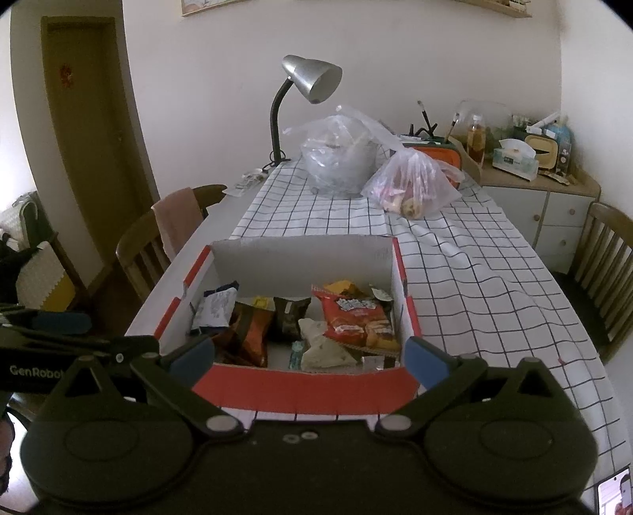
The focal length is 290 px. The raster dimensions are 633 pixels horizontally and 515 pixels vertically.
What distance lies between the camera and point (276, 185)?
0.852 meters

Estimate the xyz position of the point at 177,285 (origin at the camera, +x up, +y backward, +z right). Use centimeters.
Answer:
(-3.1, -53.4, -25.9)

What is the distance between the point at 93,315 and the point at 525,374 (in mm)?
2200

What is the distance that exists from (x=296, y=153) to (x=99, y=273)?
183.8 cm

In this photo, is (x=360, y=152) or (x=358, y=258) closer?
(x=358, y=258)

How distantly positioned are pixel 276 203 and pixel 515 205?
2.496ft

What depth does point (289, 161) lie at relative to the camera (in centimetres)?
96.1

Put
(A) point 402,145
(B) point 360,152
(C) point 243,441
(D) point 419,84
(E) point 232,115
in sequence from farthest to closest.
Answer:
(E) point 232,115 > (D) point 419,84 > (B) point 360,152 > (A) point 402,145 > (C) point 243,441

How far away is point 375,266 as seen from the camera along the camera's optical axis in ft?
1.385

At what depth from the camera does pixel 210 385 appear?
28.2cm

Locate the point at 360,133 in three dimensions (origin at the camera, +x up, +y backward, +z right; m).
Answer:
(0.359, -0.712, 0.131)

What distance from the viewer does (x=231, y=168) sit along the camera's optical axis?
113.6 cm

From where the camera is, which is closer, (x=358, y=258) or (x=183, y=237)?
(x=358, y=258)

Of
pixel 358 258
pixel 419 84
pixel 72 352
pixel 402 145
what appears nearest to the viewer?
pixel 72 352

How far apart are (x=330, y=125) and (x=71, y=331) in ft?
2.440

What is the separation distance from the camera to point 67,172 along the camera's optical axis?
1.461m

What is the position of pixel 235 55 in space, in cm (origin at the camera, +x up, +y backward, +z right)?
(80.0, -86.7, -28.0)

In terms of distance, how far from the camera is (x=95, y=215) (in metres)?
1.815

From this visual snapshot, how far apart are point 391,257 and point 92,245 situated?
225.3cm

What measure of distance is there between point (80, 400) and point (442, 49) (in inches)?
48.86

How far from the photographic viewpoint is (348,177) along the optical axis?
0.727 m

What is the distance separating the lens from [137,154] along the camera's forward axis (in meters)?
2.196

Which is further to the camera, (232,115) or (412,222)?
(232,115)
